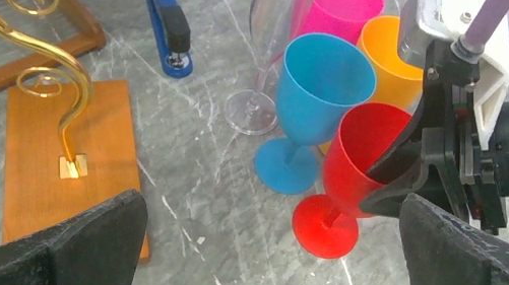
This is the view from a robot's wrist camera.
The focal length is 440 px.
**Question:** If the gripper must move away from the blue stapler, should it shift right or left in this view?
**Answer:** right

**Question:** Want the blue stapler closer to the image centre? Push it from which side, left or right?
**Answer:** left

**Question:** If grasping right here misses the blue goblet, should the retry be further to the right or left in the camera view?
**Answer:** right

